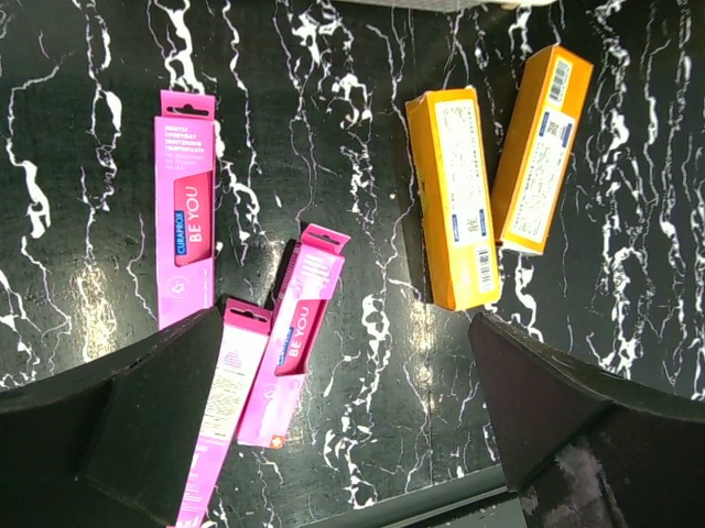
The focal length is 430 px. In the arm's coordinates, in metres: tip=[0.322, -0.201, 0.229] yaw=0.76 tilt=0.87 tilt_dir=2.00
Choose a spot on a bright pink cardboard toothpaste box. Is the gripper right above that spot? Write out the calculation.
Bright pink cardboard toothpaste box: pixel (246, 321)
Where the gripper would land: (257, 277)
Error right in the picture ≈ -0.012 m
Error up in the picture ≈ -0.031 m
Picture right, in the arm's axes = (cos(yaw), sin(yaw)) = (cos(0.76), sin(0.76)) = (0.725, 0.689)
Picture up, in the arm's axes = (-sin(yaw), cos(yaw)) = (-0.689, 0.725)
Move = error right * picture right + error up * picture up = -0.012 * (0.725, 0.689) + (-0.031) * (-0.689, 0.725) = (0.013, -0.031) m
Target = tip + move = (0.322, -0.201) + (0.013, -0.031) = (0.335, -0.232) m
Length of the move = sqrt(0.013^2 + (-0.031)^2) = 0.034 m
Lined up (within 0.02 m)? 0.034 >= 0.02, so no
